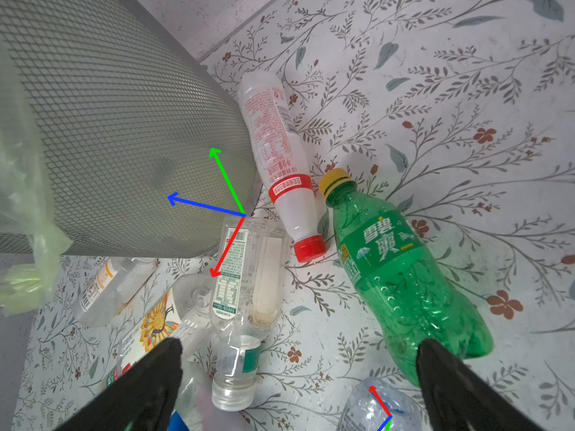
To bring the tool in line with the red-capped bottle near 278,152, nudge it left.
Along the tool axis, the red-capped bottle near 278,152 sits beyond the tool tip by 180 mm.
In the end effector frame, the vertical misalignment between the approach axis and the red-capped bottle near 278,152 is 29 mm up.
